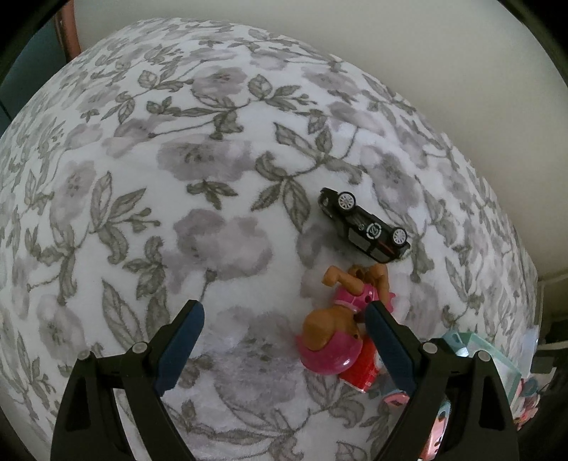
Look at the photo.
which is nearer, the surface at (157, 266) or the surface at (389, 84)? the surface at (157, 266)
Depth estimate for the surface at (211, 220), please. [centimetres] about 14.2cm
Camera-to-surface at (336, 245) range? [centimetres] about 15.5cm
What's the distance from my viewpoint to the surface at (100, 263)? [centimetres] about 11.7cm
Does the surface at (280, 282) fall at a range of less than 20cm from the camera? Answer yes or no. yes
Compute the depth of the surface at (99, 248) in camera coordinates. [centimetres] about 11.9cm
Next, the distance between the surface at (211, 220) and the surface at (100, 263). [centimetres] about 9.3cm
